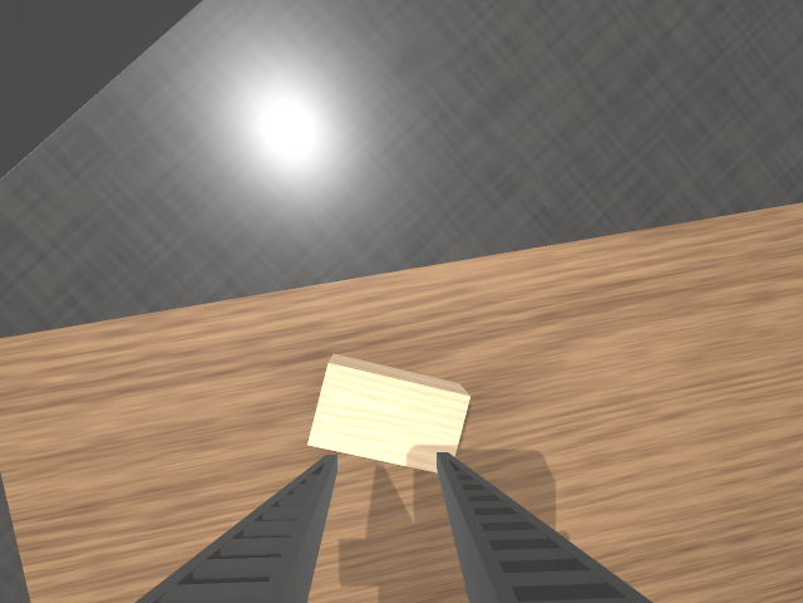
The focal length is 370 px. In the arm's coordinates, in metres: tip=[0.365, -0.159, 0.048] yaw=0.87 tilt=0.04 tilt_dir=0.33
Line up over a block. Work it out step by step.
Block: pixel (388, 413)
Where the gripper would land: (383, 414)
Gap right in the picture: about 0.002 m
Gap up in the picture: about 0.001 m
Picture right, in the arm's axes = (cos(yaw), sin(yaw)) = (cos(0.87), sin(0.87)) = (0.645, 0.764)
Picture up, in the arm's axes = (-sin(yaw), cos(yaw)) = (-0.764, 0.645)
Move = gap right * picture right + gap up * picture up = 0.002 * (0.645, 0.764) + 0.001 * (-0.764, 0.645) = (0.001, 0.002) m
New position = tip + move = (0.365, -0.159) + (0.001, 0.002) = (0.366, -0.157) m
Distance to move = sqrt(0.001^2 + 0.002^2) = 0.002 m
Lined up before moving (within 0.02 m)? 0.002 < 0.02, so yes
